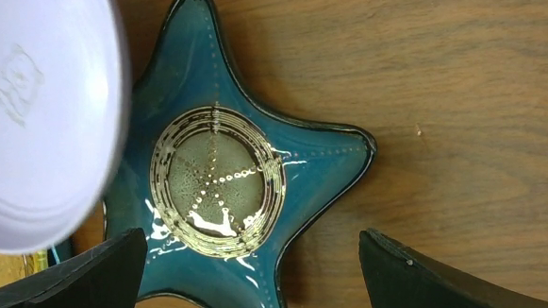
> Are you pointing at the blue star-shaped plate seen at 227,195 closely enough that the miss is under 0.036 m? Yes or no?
No
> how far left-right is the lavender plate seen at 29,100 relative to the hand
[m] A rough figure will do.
Left: 0.13 m
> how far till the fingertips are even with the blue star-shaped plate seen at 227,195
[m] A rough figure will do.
0.08 m
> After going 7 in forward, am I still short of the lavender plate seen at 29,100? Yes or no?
No
